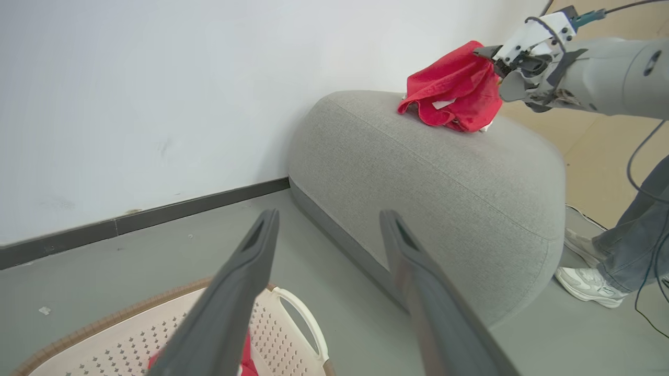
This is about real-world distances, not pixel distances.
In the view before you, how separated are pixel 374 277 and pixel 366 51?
53.8 cm

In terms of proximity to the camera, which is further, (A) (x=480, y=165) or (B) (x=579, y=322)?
(B) (x=579, y=322)

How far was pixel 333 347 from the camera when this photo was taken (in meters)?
0.45

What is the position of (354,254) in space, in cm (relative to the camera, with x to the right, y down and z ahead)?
(4.6, 16.4, 57.6)

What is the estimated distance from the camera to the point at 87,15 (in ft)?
0.93

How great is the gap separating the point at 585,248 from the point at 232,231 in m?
1.37

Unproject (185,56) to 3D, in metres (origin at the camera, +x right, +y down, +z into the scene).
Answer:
(-0.227, -0.191, 0.384)

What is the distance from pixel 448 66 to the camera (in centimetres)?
46.6

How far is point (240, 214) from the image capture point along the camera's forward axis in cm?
63.0

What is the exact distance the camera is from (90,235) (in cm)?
44.3

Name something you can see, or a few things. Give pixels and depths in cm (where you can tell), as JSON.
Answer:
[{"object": "dark skirting", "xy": [157, 217], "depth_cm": 52.0}, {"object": "basket", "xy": [295, 318]}, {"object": "seat", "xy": [444, 177], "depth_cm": 40.3}]

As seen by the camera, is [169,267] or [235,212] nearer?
[169,267]

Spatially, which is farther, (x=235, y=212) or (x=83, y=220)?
(x=235, y=212)

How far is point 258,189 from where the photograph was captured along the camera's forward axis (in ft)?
2.25

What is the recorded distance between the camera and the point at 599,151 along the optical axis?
1.35 meters

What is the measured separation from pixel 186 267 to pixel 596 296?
3.953 feet

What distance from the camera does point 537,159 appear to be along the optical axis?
549 mm

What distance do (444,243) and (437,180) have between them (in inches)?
3.98
